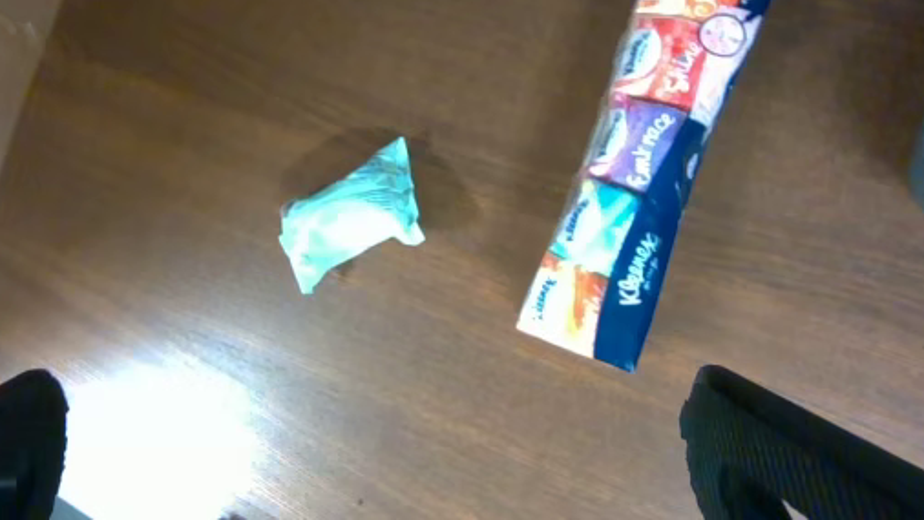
1. On which side, left or right, of the fingers is the small teal packet @ (362, 212)?
A. right
B. left
B.
2. Moving forward 60 centimeters along where it's aimed, does the hand stay short of the small teal packet @ (362, 212)?
A. Yes
B. No
B.
